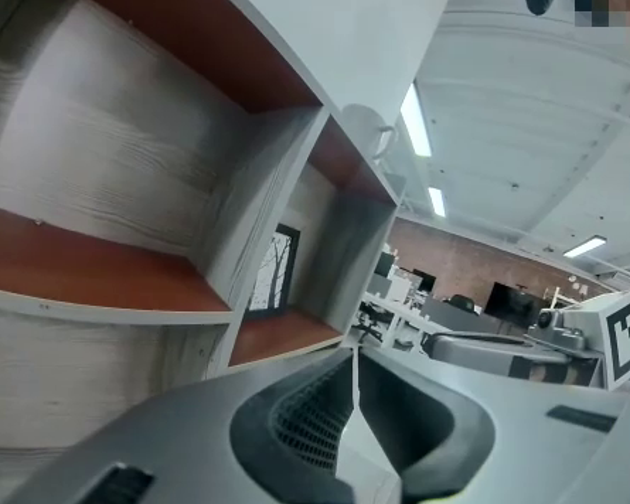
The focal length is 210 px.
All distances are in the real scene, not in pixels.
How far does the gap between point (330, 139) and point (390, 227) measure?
21.3 cm

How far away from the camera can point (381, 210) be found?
0.39 m

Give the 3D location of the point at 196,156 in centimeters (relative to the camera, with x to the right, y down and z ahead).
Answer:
(-14.5, -11.0, 23.3)

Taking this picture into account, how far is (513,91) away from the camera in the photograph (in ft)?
3.37

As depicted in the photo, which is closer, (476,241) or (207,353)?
(207,353)

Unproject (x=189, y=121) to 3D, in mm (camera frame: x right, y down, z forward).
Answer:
(-149, -144, 209)

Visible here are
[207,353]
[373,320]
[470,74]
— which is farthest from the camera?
[373,320]

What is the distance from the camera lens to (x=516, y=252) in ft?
11.10

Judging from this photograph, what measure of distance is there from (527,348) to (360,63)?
52.9 cm

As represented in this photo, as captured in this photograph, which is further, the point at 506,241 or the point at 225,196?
the point at 506,241

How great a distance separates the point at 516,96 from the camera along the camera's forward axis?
3.456ft

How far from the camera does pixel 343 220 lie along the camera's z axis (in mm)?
439

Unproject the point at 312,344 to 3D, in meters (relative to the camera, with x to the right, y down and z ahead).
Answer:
(-0.007, 0.143, 0.321)

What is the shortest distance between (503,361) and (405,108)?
199.9 cm

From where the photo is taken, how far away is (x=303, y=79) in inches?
5.82

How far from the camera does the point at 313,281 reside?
458mm

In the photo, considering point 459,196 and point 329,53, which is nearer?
point 329,53

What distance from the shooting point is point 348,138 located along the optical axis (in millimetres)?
214

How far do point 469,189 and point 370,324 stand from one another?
2774 millimetres

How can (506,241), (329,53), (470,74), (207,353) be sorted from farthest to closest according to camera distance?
(506,241)
(470,74)
(329,53)
(207,353)

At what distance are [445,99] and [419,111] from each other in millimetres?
544

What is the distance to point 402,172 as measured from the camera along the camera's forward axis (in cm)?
338.7

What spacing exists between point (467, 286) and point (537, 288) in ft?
5.13
